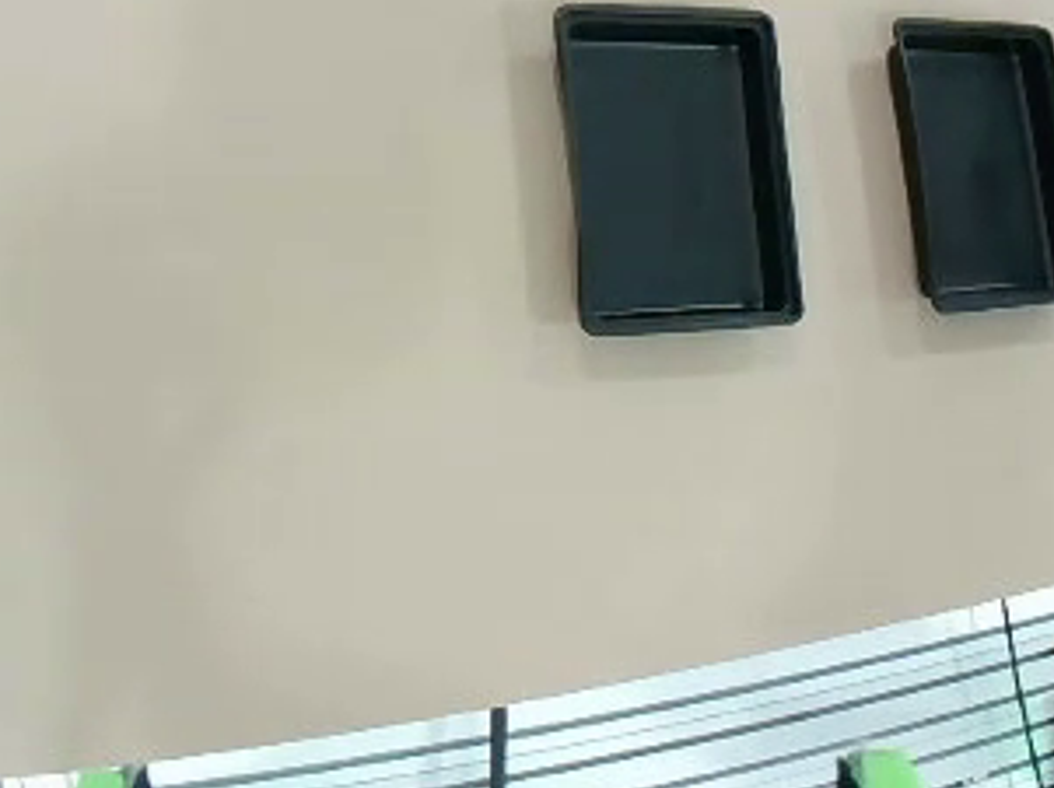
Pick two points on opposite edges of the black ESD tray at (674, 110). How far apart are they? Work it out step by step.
Actual span ~ 18.7 cm
Opposite edges: (664, 10), (692, 327)
Span in the image = sqrt((692 - 664)**2 + (327 - 10)**2) = 318 px
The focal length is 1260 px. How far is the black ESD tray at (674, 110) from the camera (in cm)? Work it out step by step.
Depth = focal length * actual span / span in the image = 1260 * 18.7 / 318 = 74.1 cm
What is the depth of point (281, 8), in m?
0.671
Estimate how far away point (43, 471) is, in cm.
62.8
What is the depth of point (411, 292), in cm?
68.7
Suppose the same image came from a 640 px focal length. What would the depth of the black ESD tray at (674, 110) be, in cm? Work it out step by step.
Depth = focal length * actual span / span in the image = 640 * 18.7 / 318 = 37.6 cm
